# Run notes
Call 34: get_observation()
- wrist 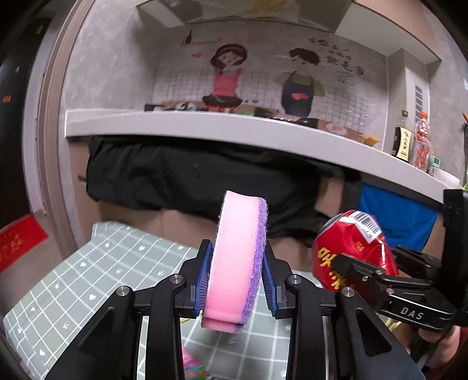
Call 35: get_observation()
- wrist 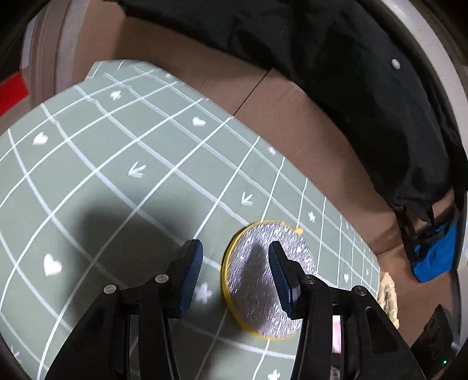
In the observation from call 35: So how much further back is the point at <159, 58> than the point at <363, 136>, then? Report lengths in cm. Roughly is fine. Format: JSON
{"result_cm": 3}
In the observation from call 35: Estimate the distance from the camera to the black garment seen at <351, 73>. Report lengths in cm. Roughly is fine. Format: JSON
{"result_cm": 13}
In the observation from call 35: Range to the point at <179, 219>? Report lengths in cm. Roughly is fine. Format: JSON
{"result_cm": 13}
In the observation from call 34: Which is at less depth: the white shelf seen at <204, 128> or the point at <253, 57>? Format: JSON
{"result": "white shelf seen at <204, 128>"}
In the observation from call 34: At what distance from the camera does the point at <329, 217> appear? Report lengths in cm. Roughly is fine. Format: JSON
{"result_cm": 33}
